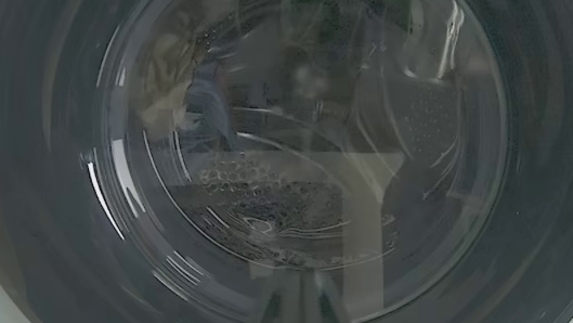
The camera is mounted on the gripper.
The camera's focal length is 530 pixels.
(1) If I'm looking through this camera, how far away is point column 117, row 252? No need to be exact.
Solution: 435 millimeters
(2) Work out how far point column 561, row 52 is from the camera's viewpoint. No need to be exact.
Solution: 357 millimeters
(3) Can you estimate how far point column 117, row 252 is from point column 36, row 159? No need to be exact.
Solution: 97 millimeters
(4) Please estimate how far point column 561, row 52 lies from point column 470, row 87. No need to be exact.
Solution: 64 millimeters
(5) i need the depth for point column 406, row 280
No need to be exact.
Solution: 446 millimeters
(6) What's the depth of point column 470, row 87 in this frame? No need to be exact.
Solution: 394 millimeters
